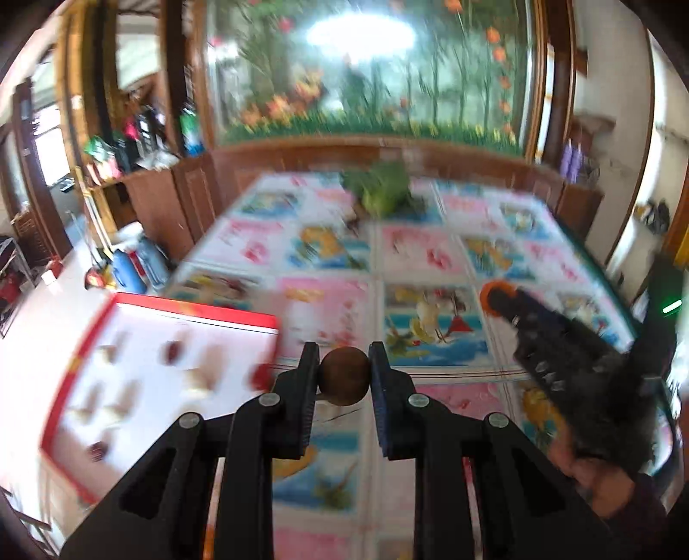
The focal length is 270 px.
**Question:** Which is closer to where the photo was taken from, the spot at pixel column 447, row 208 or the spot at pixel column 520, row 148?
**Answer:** the spot at pixel column 447, row 208

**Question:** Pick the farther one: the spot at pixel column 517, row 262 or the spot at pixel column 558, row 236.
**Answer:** the spot at pixel column 558, row 236

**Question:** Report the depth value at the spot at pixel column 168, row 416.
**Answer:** ~0.193 m

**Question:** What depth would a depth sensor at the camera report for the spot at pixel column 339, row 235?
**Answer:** ~0.439 m

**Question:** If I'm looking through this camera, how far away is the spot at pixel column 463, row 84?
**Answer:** ~0.969 m

